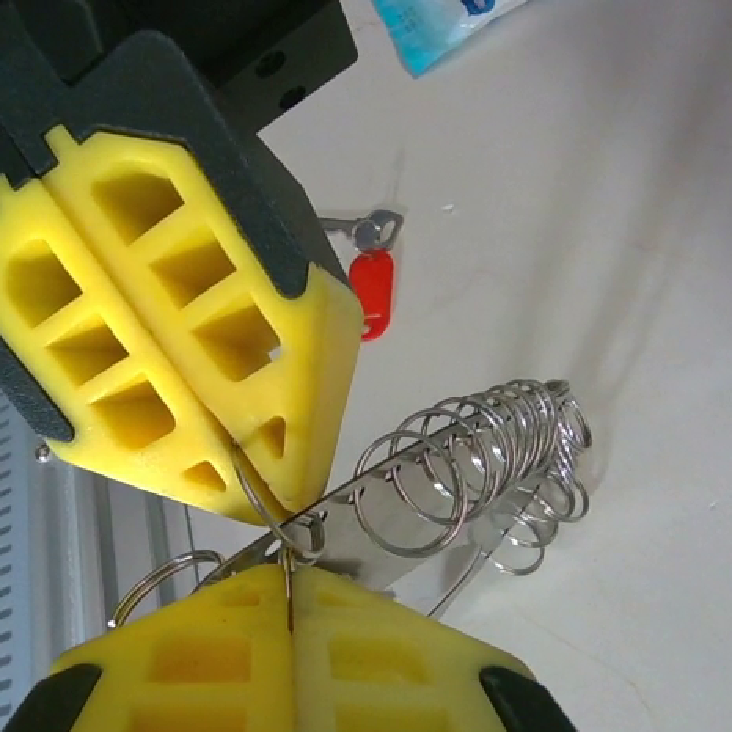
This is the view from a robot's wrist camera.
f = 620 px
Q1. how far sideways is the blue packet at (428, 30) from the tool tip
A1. 0.077 m right

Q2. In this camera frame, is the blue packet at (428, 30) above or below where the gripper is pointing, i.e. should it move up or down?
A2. Up

